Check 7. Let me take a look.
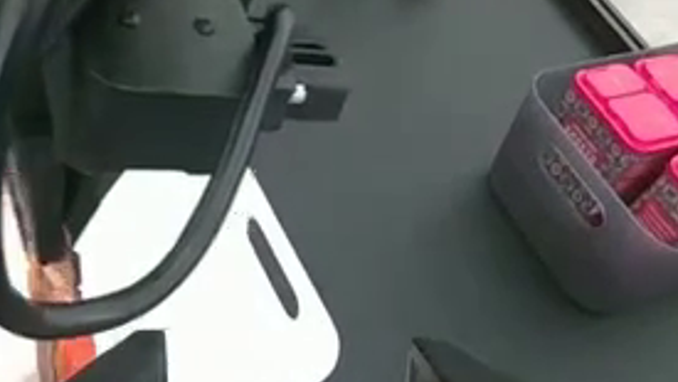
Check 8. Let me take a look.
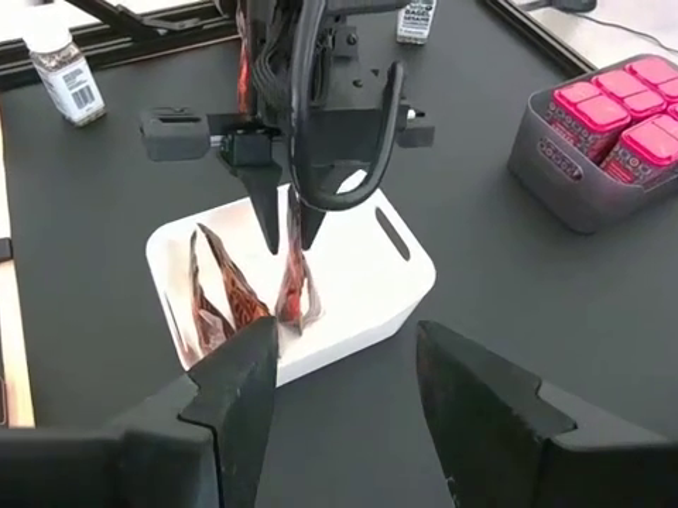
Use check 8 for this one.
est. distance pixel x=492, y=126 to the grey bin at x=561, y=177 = 13.8 centimetres
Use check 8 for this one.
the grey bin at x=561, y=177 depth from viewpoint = 46.0 centimetres
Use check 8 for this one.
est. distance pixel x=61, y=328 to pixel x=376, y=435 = 28.4 centimetres
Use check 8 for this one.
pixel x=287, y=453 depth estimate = 34.3 centimetres
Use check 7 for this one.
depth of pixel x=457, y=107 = 59.8 centimetres
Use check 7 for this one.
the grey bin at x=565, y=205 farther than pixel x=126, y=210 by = 12.4 centimetres
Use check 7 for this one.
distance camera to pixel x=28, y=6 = 13.5 centimetres
